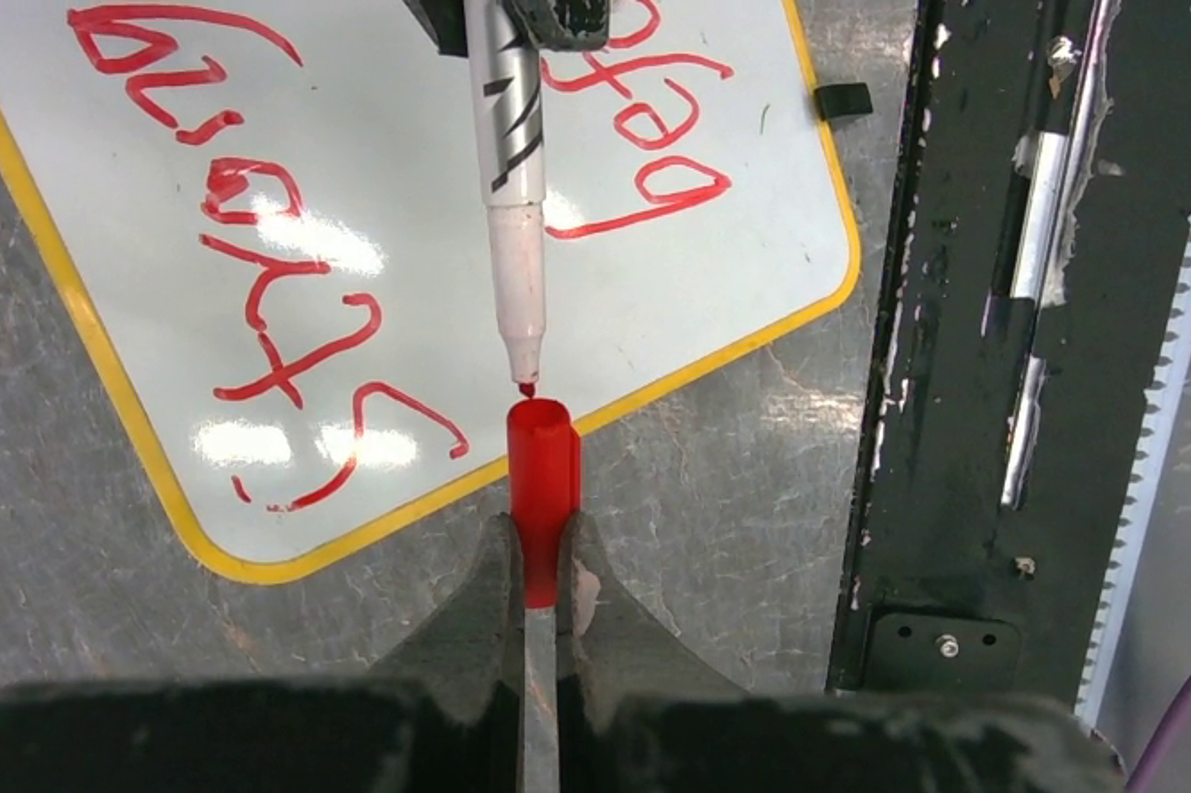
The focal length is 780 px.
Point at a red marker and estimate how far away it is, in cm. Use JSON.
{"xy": [539, 430], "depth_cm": 12.8}
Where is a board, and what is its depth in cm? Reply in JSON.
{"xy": [228, 138], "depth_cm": 20.4}
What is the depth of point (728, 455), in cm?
38.2
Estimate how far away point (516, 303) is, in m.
0.121
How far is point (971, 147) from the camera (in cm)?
33.1
